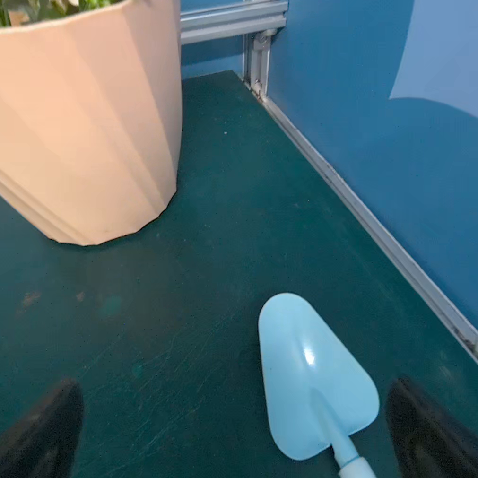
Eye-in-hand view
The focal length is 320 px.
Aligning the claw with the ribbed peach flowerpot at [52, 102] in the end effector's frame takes one hundred three millimetres left and sixty-two millimetres up.
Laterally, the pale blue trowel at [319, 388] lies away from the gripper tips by sixty-one millimetres right.
